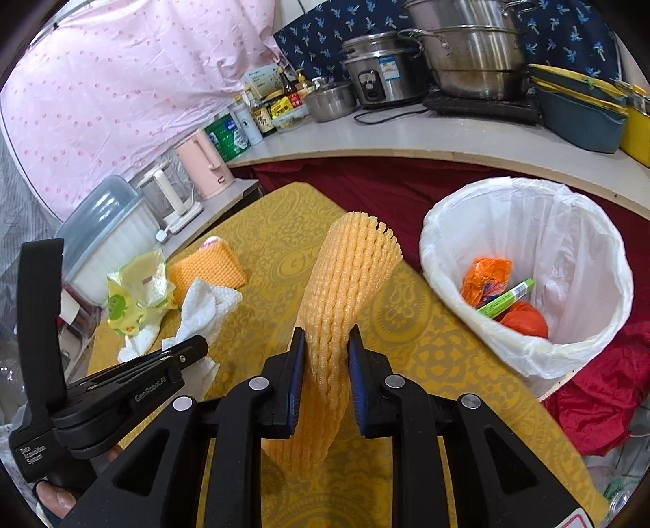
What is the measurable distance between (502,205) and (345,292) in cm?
29.7

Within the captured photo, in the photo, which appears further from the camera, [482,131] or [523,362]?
[482,131]

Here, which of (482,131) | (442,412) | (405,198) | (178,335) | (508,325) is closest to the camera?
(442,412)

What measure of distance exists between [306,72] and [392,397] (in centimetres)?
139.0

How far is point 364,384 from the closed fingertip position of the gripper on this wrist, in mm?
53

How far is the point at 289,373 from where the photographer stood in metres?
0.086

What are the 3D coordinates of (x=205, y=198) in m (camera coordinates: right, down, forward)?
(-0.443, -0.275, 0.819)

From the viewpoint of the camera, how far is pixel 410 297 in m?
0.219

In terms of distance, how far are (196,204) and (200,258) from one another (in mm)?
562

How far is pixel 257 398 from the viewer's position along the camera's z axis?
0.070 meters

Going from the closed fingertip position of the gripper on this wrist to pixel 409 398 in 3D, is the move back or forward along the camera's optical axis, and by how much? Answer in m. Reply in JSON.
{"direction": "back", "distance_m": 0.062}

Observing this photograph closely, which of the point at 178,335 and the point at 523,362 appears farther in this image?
the point at 178,335

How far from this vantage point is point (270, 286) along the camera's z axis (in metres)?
0.307

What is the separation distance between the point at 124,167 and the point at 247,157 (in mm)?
504

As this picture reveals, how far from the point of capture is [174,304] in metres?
0.320

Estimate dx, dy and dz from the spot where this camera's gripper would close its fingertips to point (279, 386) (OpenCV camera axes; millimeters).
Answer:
(-17, 2, -50)

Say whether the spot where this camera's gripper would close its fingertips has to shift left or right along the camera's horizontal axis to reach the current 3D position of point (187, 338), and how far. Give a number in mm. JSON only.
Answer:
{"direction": "left", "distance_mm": 114}

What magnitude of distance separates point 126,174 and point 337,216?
889 millimetres

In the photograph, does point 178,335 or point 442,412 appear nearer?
point 442,412

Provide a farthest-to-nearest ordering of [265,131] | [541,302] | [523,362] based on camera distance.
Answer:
[265,131], [541,302], [523,362]

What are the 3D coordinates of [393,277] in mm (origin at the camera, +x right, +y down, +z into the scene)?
(66, 4, 243)

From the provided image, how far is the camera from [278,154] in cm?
64.7

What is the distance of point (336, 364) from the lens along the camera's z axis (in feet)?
0.375

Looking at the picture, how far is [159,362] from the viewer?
11.0cm

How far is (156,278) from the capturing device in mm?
289

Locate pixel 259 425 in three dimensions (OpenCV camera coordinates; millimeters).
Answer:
(-20, 45, 63)

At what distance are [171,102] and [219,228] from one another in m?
0.736
